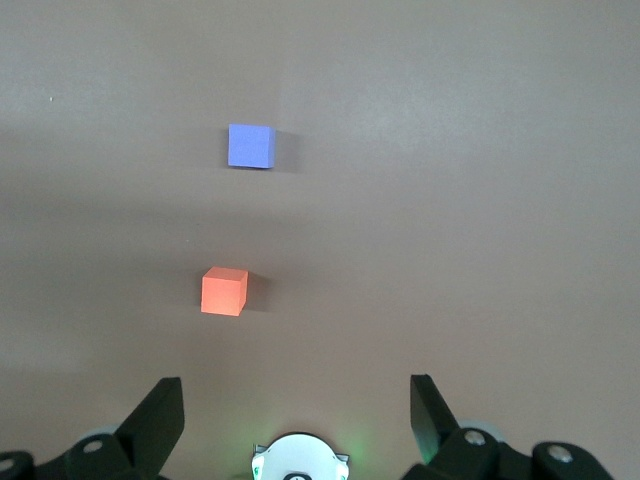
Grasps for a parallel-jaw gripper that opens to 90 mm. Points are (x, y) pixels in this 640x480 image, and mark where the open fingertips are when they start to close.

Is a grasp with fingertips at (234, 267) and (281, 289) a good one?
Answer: No

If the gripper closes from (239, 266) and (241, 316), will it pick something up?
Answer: Yes

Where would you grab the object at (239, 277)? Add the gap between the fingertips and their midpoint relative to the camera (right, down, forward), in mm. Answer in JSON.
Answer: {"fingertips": [[205, 269], [250, 293]], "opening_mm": 86, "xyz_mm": [-159, 67, 653]}

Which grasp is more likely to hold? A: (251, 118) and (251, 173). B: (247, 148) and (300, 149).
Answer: A

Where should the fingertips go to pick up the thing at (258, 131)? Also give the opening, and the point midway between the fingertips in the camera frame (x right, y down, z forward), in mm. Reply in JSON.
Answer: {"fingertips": [[227, 144], [280, 149]], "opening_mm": 84, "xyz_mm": [-107, -148, 603]}

